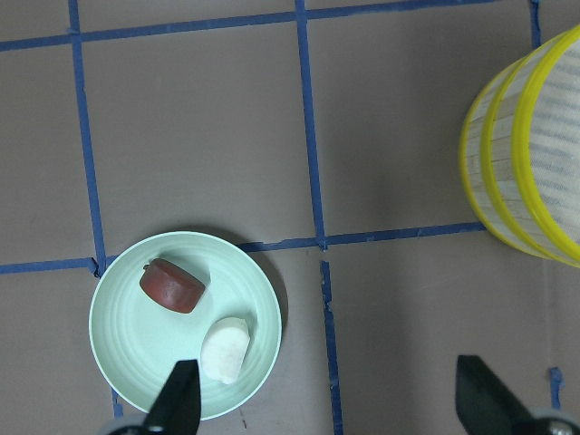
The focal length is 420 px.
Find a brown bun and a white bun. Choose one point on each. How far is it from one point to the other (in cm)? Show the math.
Brown bun: at (170, 285), depth: about 41.5 cm
White bun: at (225, 348), depth: about 42.0 cm
Offset in the image plane: about 8.2 cm
Depth offset = 42.0 - 41.5 = 0.5 cm
Total distance = sqrt(offset in the image plane^2 + depth offset^2) = sqrt(8.2^2 + 0.5^2) = 8.2 cm
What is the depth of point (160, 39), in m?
0.447
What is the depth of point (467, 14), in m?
0.441
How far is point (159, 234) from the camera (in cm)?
45.7
